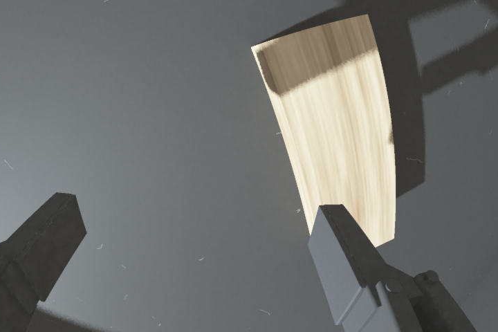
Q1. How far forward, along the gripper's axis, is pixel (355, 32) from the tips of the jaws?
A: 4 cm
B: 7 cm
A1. A

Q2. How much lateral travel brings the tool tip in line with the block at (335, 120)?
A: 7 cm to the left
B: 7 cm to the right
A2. B

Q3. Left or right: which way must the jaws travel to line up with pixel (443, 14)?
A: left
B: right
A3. B

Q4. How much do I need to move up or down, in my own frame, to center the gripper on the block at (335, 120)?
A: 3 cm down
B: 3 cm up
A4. B

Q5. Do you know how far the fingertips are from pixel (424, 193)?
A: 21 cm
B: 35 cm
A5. A

